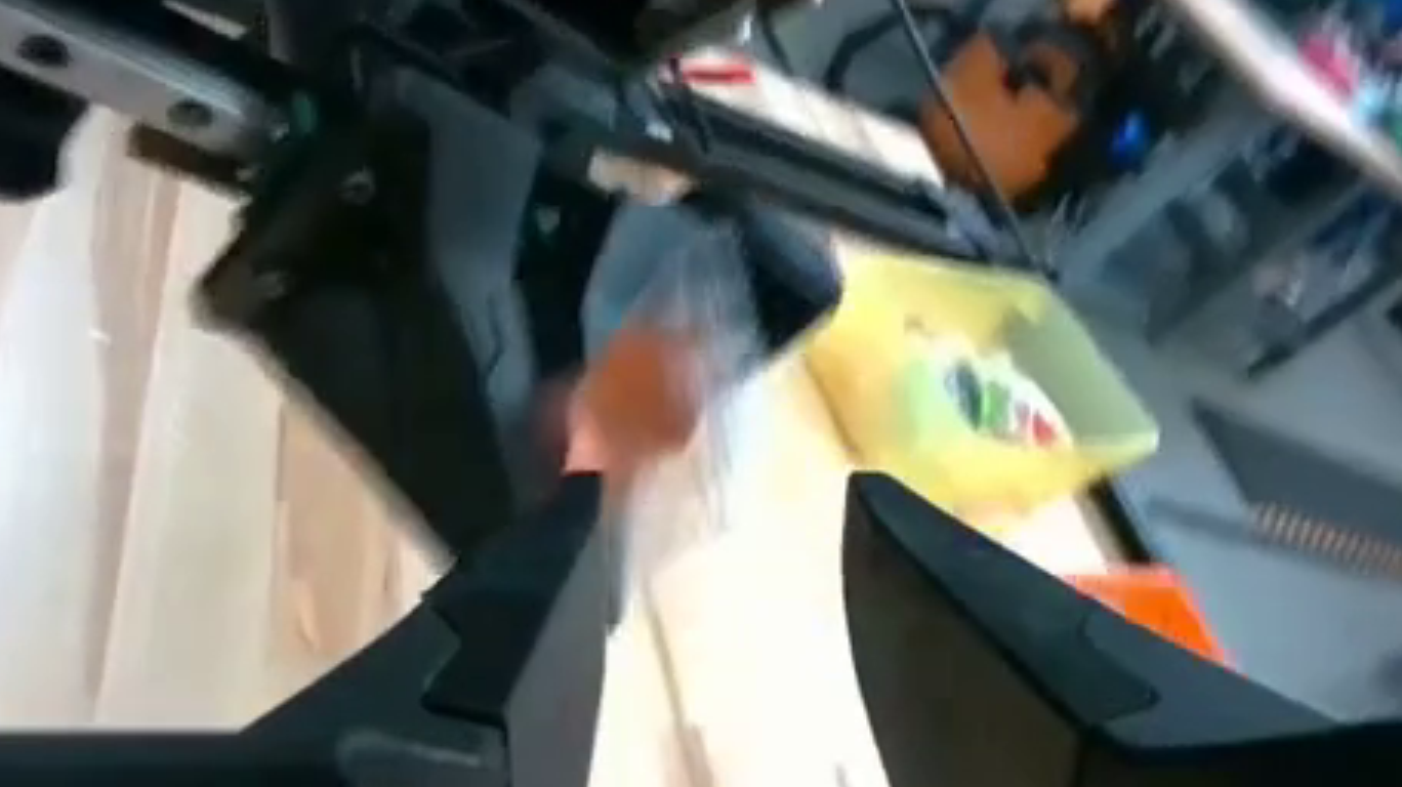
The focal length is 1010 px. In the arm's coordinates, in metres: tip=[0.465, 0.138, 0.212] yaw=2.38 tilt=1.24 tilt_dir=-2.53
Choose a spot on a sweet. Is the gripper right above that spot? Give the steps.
Sweet: at (644, 391)
Going straight down, the gripper lands: below the picture
Offset right in the picture ≈ -0.004 m
Offset up in the picture ≈ 0.036 m
Picture right, in the arm's axes = (cos(yaw), sin(yaw)) = (cos(2.38), sin(2.38)) = (-0.724, 0.690)
Picture up, in the arm's axes = (-sin(yaw), cos(yaw)) = (-0.690, -0.724)
Move = offset right × picture right + offset up × picture up = -0.004 × (-0.724, 0.690) + 0.036 × (-0.690, -0.724) = (-0.022, -0.029) m
Goal = tip + move = (0.465, 0.138) + (-0.022, -0.029) = (0.443, 0.109) m
Length of the move = √((-0.022)² + (-0.029)²) = 0.036 m
Lined up (within 0.02 m)? 0.036 ≥ 0.02, so no
